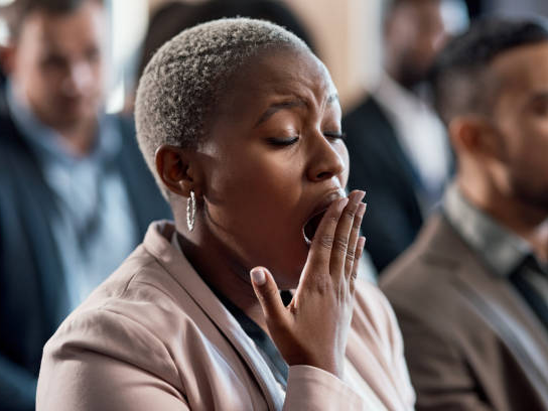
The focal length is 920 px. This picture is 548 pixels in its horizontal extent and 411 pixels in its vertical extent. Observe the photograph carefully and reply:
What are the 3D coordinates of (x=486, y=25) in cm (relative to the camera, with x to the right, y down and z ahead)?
(52, -44, 227)

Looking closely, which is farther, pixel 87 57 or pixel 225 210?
pixel 87 57

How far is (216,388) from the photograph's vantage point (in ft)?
3.77

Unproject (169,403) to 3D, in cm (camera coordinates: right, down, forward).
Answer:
(-13, 24, 111)

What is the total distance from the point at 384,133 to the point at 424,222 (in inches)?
14.8

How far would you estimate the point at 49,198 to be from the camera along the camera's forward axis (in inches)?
97.9

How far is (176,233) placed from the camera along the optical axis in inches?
53.5

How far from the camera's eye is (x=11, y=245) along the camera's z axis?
238 centimetres

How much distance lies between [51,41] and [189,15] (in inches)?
21.2

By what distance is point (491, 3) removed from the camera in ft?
17.8

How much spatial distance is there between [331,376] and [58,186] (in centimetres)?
157

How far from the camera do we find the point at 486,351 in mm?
1874

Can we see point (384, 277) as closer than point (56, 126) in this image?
Yes

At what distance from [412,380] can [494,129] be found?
2.14 feet

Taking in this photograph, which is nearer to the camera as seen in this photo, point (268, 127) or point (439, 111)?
point (268, 127)

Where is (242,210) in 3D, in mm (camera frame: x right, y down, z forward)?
(-43, 6, 1242)

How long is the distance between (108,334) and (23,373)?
1310 millimetres

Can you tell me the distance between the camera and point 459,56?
2300 mm

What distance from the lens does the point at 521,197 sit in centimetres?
212

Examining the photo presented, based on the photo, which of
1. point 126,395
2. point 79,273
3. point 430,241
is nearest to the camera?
point 126,395

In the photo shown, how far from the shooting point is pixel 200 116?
1253mm

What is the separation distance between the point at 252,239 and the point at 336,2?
14.0 feet

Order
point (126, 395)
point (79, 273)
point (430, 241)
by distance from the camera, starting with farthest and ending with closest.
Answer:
point (79, 273), point (430, 241), point (126, 395)
